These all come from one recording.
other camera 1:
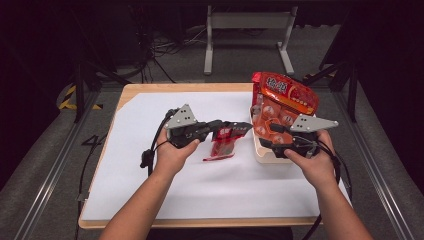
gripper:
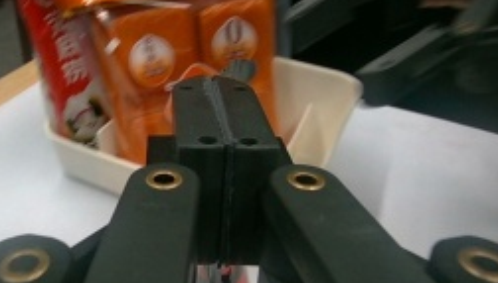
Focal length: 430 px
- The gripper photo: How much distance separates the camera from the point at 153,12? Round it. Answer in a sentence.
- The z-distance from the camera to the point at 153,12 is 12 in.
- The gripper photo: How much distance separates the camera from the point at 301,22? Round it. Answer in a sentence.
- As far as I can tell, the point at 301,22 is 9 in from the camera.
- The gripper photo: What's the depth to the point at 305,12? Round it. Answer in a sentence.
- The point at 305,12 is at a depth of 9 in.
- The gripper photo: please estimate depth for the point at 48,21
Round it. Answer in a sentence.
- Along the camera's viewing axis, the point at 48,21 is 11 in out.
